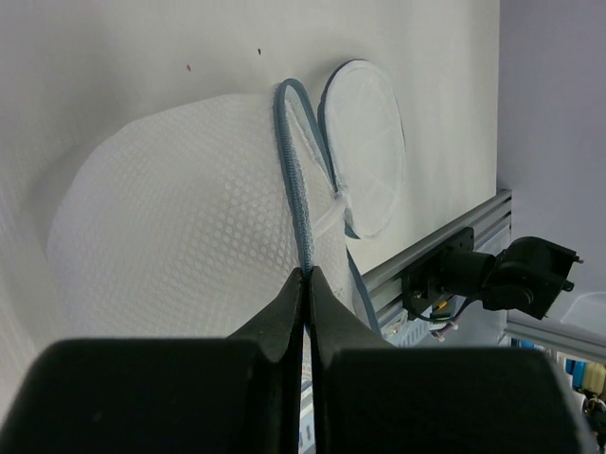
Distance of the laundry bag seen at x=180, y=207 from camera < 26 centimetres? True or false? True
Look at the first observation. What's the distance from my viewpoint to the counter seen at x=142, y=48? 21.2 centimetres
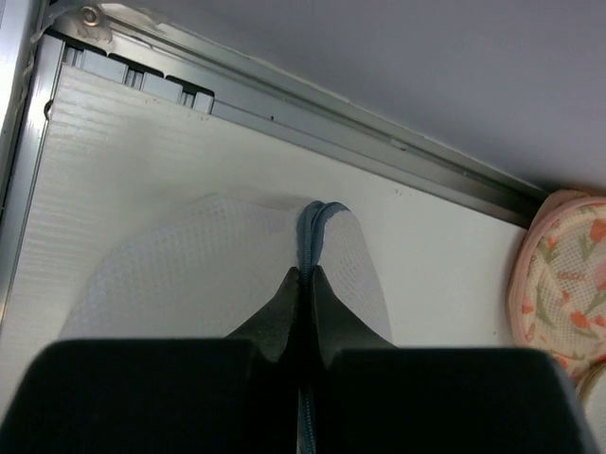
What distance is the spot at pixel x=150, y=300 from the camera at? 20.6 centimetres
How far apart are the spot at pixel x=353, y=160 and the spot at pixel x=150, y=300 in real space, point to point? 16.1 centimetres
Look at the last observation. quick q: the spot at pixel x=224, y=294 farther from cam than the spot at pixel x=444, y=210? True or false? False
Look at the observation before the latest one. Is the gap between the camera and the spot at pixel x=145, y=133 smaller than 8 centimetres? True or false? False
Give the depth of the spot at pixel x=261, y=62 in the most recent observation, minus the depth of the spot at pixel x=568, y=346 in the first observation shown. -47.9 centimetres
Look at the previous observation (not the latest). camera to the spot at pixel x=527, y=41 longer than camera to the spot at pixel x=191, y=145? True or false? True
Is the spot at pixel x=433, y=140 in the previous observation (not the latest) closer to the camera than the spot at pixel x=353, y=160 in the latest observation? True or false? False
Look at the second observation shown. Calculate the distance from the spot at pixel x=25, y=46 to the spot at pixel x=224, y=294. 15.5 centimetres
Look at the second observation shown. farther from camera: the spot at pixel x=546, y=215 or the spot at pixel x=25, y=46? The spot at pixel x=546, y=215
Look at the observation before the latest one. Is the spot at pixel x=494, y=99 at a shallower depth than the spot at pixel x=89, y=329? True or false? False
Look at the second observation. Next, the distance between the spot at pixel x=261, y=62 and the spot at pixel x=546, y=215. 28.6 centimetres
